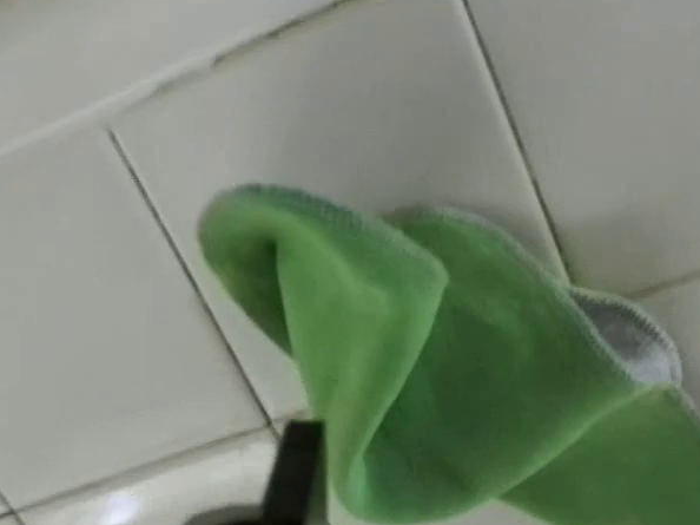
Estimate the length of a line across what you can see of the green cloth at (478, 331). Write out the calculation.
Real size ≈ 8.4 cm
Edges: (441, 518), (499, 230)
Size in pixels = sqrt((499 - 441)^2 + (518 - 230)^2) = 294 px
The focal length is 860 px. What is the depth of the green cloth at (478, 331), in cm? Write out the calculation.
Depth = focal length * real size / size in pixels = 860 * 8.4 / 294 = 24.6 cm
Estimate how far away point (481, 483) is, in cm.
24.4
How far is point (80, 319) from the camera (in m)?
0.287
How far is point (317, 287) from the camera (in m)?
0.209
